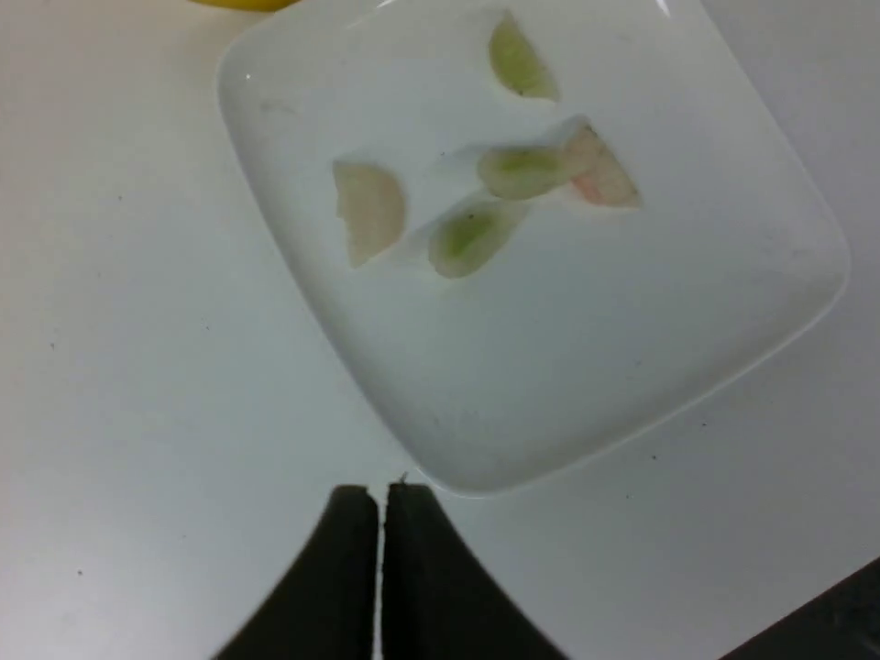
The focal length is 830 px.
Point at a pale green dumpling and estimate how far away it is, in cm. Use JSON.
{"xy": [522, 74], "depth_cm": 39.5}
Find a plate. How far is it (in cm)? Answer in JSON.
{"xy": [522, 363], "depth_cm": 36.9}
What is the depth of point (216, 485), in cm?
34.6
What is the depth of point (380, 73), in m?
0.386
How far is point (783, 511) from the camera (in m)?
0.376
